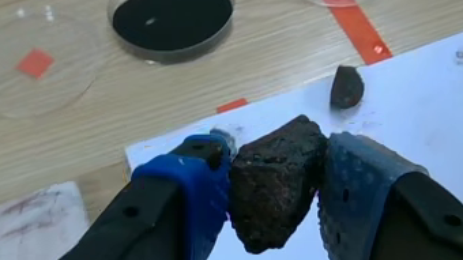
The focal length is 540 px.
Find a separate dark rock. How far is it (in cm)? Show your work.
Location: (278, 172)
Edges: (236, 158), (309, 204)
Apparent size = √((309 − 236)² + (204 − 158)²) = 86 px
Actual size ≈ 2.2 cm
Distance from the camera = focal length × actual size ÷ apparent size = 540 × 2.2 ÷ 86 = 13.8 cm
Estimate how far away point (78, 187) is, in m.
0.310
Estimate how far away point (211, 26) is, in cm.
36.3
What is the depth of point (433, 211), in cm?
10.1
